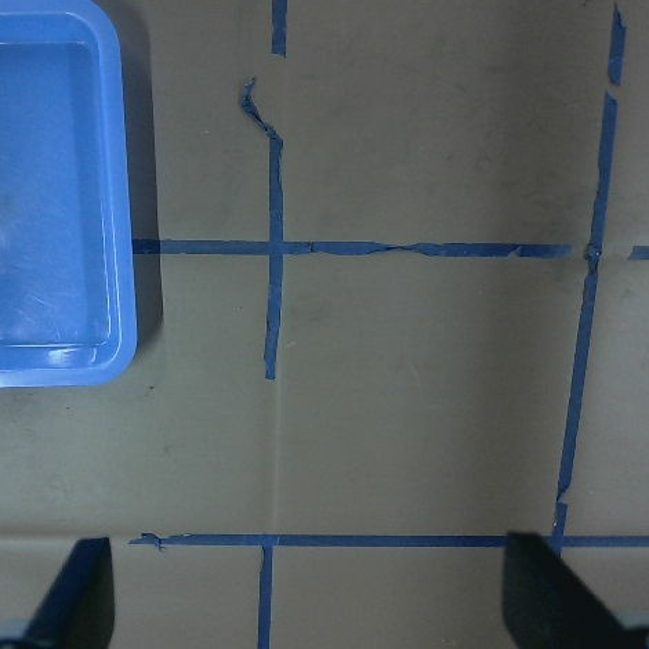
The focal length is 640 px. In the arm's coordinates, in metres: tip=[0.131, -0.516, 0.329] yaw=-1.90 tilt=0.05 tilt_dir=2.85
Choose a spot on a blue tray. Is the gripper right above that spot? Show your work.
Blue tray: at (120, 195)
Where the gripper would land: (273, 331)
Gap right in the picture ≈ -0.103 m
Gap up in the picture ≈ 0.103 m
Picture right, in the arm's axes = (cos(yaw), sin(yaw)) = (cos(-1.90), sin(-1.90)) = (-0.323, -0.946)
Picture up, in the arm's axes = (-sin(yaw), cos(yaw)) = (0.946, -0.323)
Move = gap right * picture right + gap up * picture up = -0.103 * (-0.323, -0.946) + 0.103 * (0.946, -0.323) = (0.131, 0.064) m
Target = tip + move = (0.131, -0.516) + (0.131, 0.064) = (0.262, -0.452) m
Length of the move = sqrt(0.131^2 + 0.064^2) = 0.146 m
Lined up (within 0.02 m)? 0.146 >= 0.02, so no
